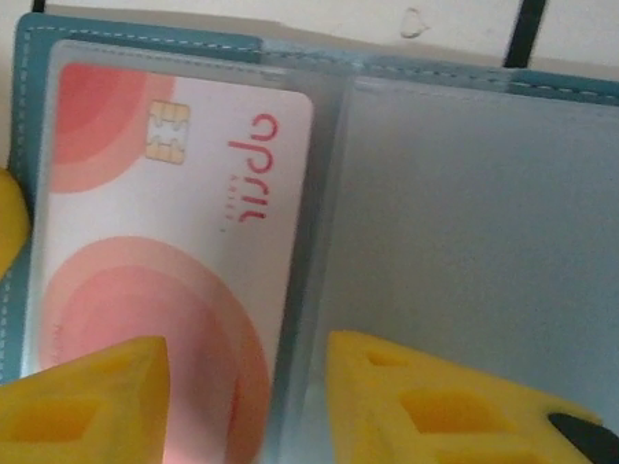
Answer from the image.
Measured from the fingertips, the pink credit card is 2.7 cm away.
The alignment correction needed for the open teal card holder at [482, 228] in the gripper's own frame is 3.9 cm right and 2.4 cm up.
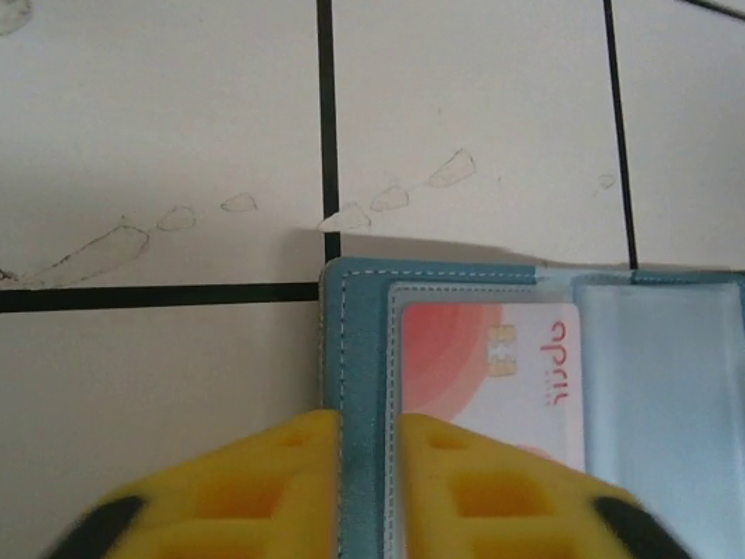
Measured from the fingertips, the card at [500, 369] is 3.6 cm away.
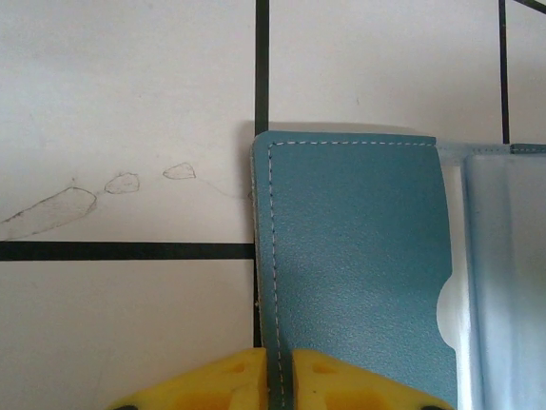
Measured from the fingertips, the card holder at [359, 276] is 3.1 cm away.
